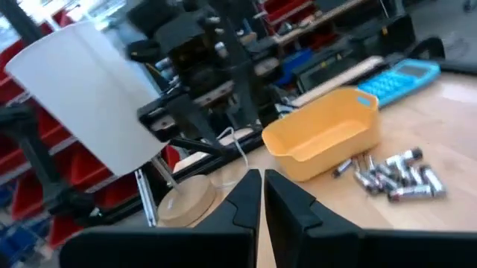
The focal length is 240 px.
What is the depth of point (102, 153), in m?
0.41
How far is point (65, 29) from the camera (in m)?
0.35
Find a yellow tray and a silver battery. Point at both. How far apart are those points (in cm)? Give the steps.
Yellow tray: pixel (329, 131), depth ≈ 50.1 cm
Silver battery: pixel (419, 192), depth ≈ 29.9 cm
Difference across the image ≈ 8.9 cm
Depth difference = 50.1 − 29.9 = 20.2 cm
Total distance = √(difference across the image² + depth difference²) = √(8.9² + 20.2²) = 22.1 cm
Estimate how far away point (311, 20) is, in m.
2.65
